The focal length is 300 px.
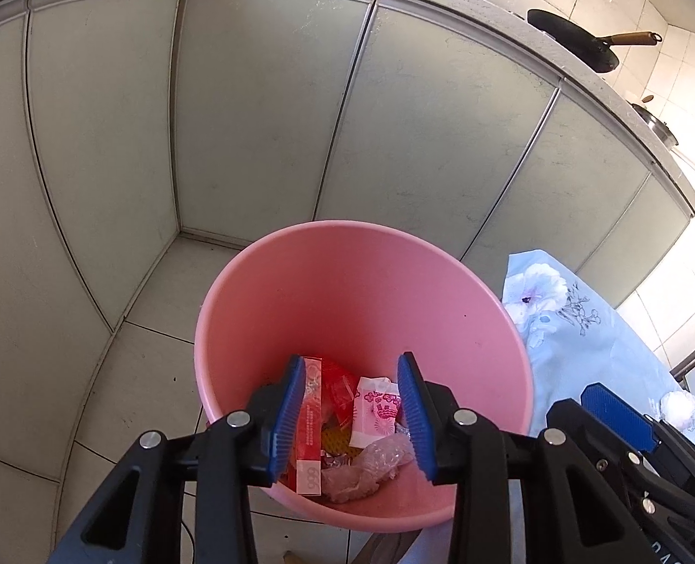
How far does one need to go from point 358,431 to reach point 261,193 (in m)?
0.571

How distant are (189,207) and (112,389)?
1.623ft

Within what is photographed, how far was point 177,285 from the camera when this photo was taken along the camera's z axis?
69.6 centimetres

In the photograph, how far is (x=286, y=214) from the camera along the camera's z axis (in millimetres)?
720

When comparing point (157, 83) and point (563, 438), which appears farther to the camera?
point (157, 83)

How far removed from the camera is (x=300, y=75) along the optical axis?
1.562 feet

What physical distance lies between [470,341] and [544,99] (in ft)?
1.803

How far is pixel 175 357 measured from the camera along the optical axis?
1.915 ft

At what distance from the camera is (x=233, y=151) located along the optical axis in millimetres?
599

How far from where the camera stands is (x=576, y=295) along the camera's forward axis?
26.3 centimetres

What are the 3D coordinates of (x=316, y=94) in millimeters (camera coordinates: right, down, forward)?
(-61, -361, 503)

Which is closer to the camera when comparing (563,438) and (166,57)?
(563,438)

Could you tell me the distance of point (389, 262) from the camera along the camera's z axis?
10.51 inches

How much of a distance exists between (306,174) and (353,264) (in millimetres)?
444

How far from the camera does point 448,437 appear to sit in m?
0.072

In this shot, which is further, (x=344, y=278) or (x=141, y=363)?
(x=141, y=363)

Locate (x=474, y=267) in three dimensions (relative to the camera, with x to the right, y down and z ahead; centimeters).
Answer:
(35.1, -4.1, 78.8)

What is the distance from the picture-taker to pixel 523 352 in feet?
0.638

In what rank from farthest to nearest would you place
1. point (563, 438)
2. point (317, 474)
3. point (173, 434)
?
1. point (173, 434)
2. point (317, 474)
3. point (563, 438)

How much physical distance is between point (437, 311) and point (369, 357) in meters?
0.106

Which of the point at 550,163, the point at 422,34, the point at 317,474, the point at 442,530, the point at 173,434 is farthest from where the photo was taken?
the point at 550,163

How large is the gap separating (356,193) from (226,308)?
0.538 m

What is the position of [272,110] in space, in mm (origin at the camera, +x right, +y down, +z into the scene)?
(-153, -346, 531)
